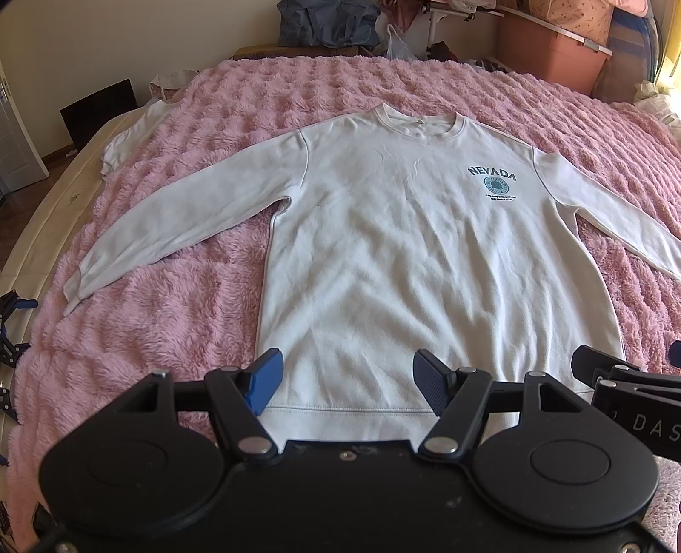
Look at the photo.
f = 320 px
From where the picture was taken, the fluffy pink fleece blanket at 161,306 is about 35.8 centimetres away.
The white long-sleeved cotton sweatshirt at 383,238 sits 42.4 centimetres from the camera.
Along the camera's viewing axis, point 325,409 is 30.0 centimetres out.
The depth of point 334,243 is 42.0 centimetres.
Point 550,147 sits 57.0 centimetres from the camera.
From the viewpoint of this photo, point 308,308 is 36.4 centimetres away.
Looking at point 139,71 and point 529,334, what sits nearer the lens is point 529,334.
The vector from the white long-sleeved cotton sweatshirt at 383,238 to the fluffy pink fleece blanket at 161,306 has a length of 31.0 centimetres.
